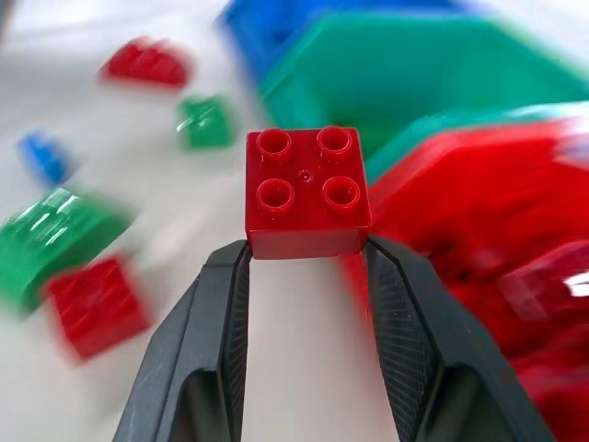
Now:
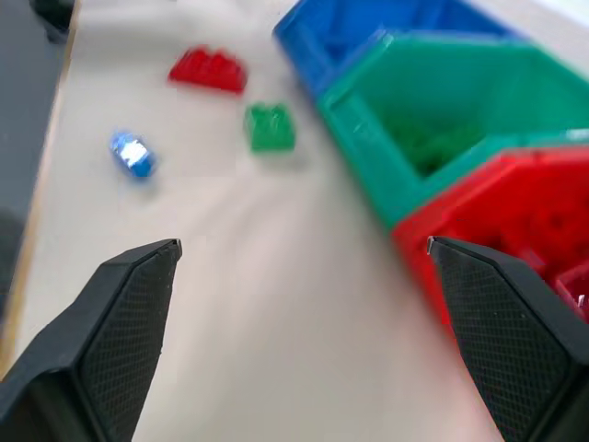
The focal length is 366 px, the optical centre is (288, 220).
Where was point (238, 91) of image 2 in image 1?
[178, 85]
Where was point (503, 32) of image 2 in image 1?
[457, 9]
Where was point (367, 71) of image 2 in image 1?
[302, 55]
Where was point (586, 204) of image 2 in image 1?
[541, 190]
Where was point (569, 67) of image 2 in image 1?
[524, 42]
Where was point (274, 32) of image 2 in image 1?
[217, 22]
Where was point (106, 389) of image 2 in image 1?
on the gripper
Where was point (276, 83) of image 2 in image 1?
[222, 76]
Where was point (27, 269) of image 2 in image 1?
out of view
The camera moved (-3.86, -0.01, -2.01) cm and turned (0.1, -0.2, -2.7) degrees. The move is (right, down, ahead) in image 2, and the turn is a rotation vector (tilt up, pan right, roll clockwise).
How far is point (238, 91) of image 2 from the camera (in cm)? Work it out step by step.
Match in image 1: (178, 85)
Lens distortion: small
Corrected for the turn = (178, 85) rotated by (-0.1, 0.2, 2.7) degrees = (186, 81)
Parallax in x = 186 - 238 = -52 px
Pixels from centre = 186 - 288 = -102 px
Depth = (focal length × move right - pixels from centre × move ahead) / parallax = (366 × (-3.86) - (-102) × (-2.01)) / (-52) = (-1412.76 - 205.02) / (-52) = -1617.78 / (-52) = 31.1 cm
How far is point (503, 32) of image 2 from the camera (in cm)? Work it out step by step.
Match in image 1: (457, 9)
Lens distortion: small
Corrected for the turn = (457, 9) rotated by (-0.1, 0.2, 2.7) degrees = (468, 18)
Parallax in x = 468 - 503 = -35 px
Pixels from centre = 468 - 288 = 180 px
Depth = (focal length × move right - pixels from centre × move ahead) / parallax = (366 × (-3.86) - 180 × (-2.01)) / (-35) = (-1412.76 - (-361.8)) / (-35) = -1050.96 / (-35) = 30.0 cm
